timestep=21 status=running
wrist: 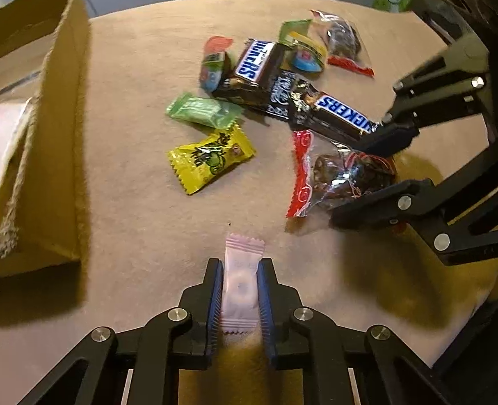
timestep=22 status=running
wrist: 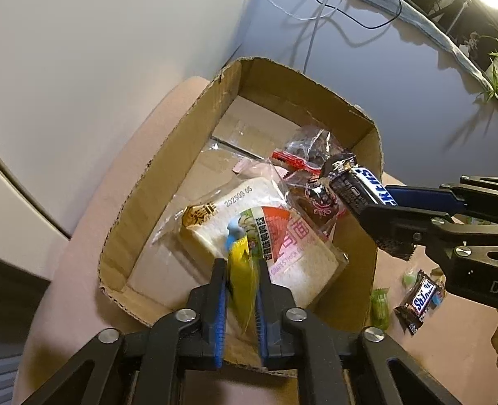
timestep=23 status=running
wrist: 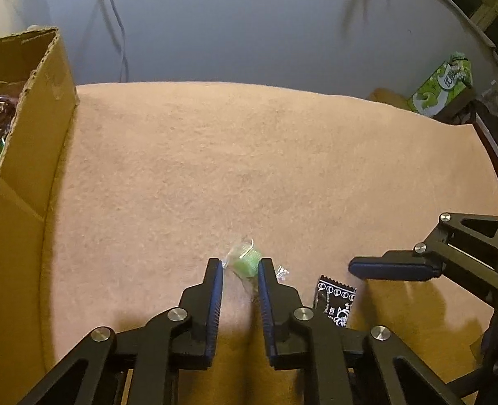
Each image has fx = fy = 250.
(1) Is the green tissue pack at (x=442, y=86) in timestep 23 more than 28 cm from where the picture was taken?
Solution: yes
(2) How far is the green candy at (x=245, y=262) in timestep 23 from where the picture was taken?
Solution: 13.2 cm
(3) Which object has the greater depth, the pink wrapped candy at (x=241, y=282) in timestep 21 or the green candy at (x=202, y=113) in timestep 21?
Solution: the green candy
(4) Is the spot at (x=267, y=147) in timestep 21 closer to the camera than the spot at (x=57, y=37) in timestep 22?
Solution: no
